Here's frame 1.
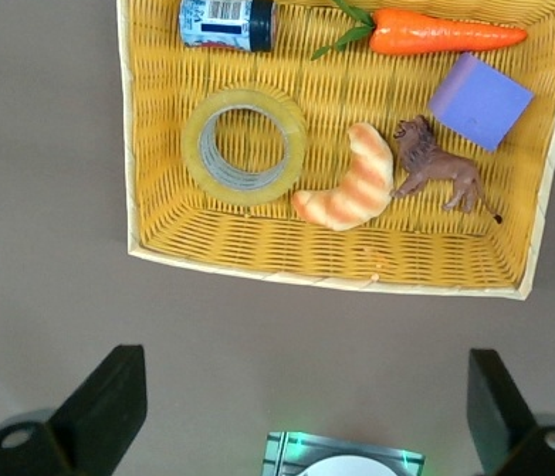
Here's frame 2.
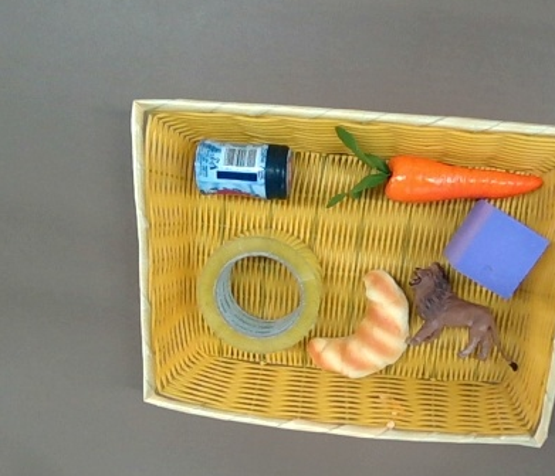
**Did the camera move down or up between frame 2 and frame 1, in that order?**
Down

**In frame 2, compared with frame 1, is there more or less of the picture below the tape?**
Less

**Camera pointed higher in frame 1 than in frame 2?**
No

